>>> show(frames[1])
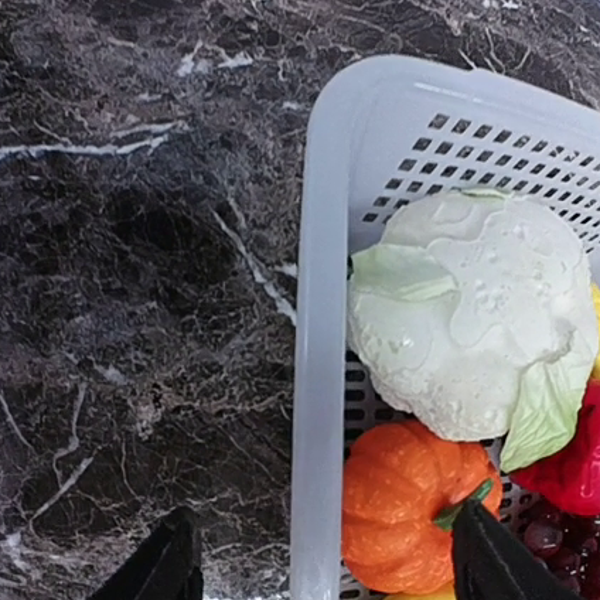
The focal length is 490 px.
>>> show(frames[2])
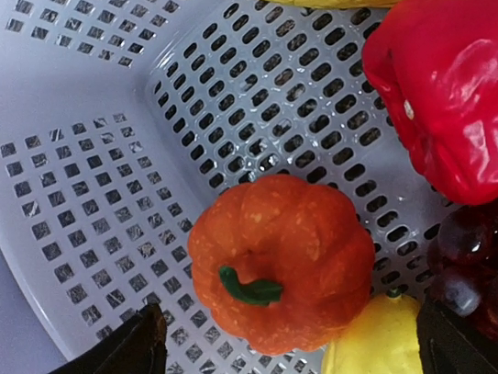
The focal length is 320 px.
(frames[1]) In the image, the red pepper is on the right.
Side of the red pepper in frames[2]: right.
